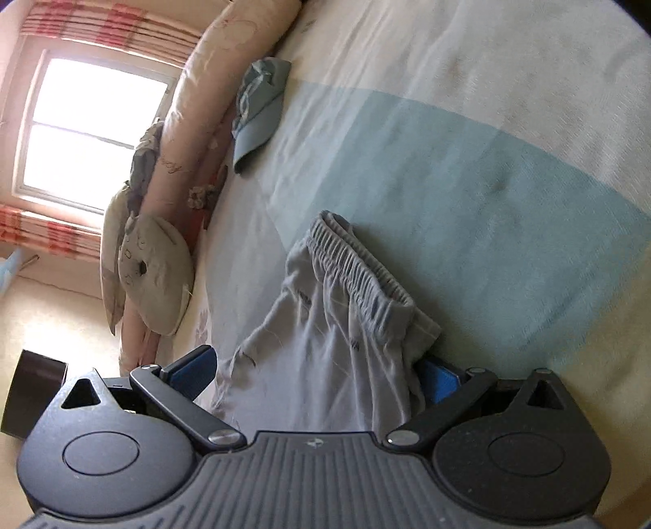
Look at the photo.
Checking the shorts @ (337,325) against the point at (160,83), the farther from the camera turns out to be the point at (160,83).
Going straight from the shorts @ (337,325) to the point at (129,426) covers 14.9 cm.
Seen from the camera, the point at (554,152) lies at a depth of 9.3 cm.
